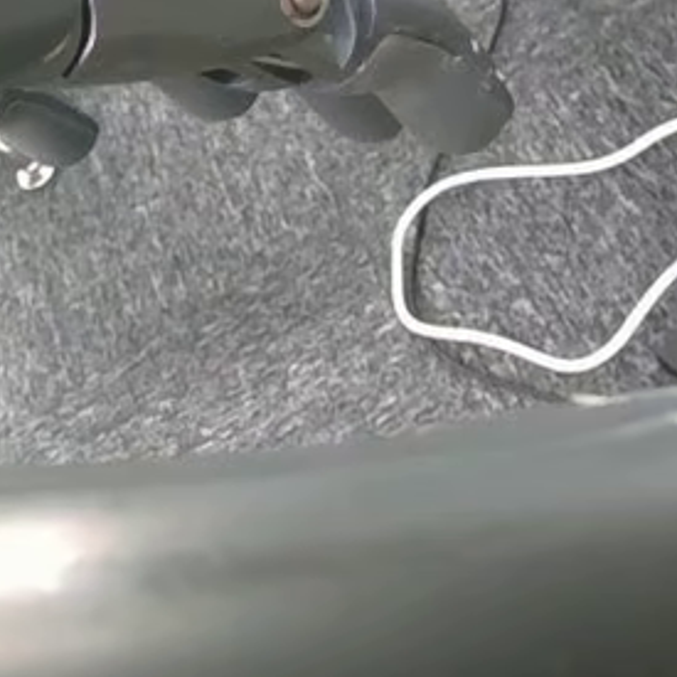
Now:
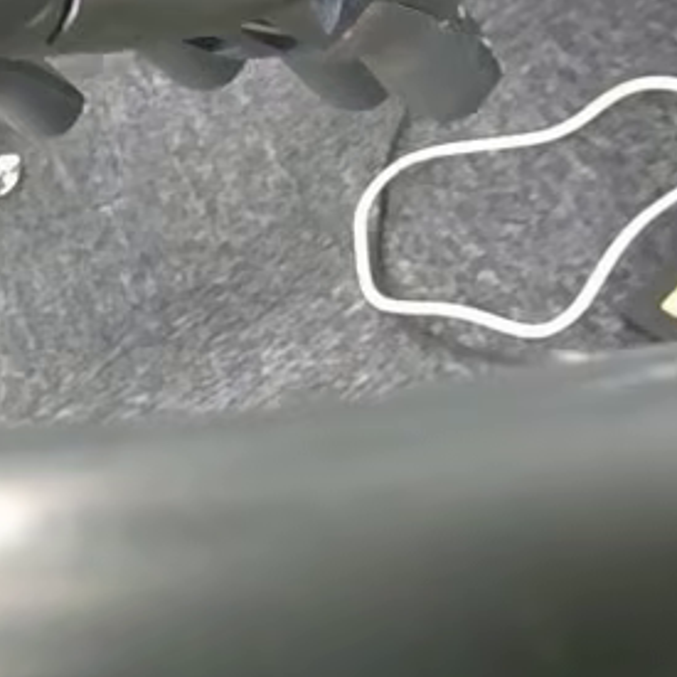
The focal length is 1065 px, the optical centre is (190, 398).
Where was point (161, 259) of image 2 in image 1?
[193, 264]
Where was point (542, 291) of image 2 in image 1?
[578, 325]
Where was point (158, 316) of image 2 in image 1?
[186, 322]
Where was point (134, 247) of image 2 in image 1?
[166, 249]
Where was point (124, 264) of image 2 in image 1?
[155, 266]
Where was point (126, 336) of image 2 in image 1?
[153, 339]
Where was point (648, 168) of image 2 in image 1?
out of view
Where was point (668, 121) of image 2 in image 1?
out of view
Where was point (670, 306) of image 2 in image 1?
out of view
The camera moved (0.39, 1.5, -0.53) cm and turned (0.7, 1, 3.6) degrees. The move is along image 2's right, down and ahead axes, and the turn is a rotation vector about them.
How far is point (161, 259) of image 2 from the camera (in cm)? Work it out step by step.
In image 1: (193, 264)
Lens distortion: small
Corrected for the turn = (193, 264) rotated by (-0.7, -1, -3.6) degrees = (166, 278)
Parallax in y = 278 − 259 = 19 px
Pixels from centre = 278 − 398 = -120 px
Depth = (focal length × move down − pixels from centre × move ahead) ÷ parallax = (1065 × 1.5 − (-120) × (-0.53)) ÷ 19 = (1597.5 − 63.6) ÷ 19 = 1533.9 ÷ 19 = 80.7 cm
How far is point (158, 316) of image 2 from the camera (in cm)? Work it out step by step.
In image 1: (186, 322)
Lens distortion: small
Corrected for the turn = (186, 322) rotated by (-0.7, -1, -3.6) degrees = (163, 336)
Parallax in y = 336 − 316 = 20 px
Pixels from centre = 336 − 398 = -62 px
Depth = (focal length × move down − pixels from centre × move ahead) ÷ parallax = (1065 × 1.5 − (-62) × (-0.53)) ÷ 20 = (1597.5 − 32.86) ÷ 20 = 1564.64 ÷ 20 = 78.2 cm
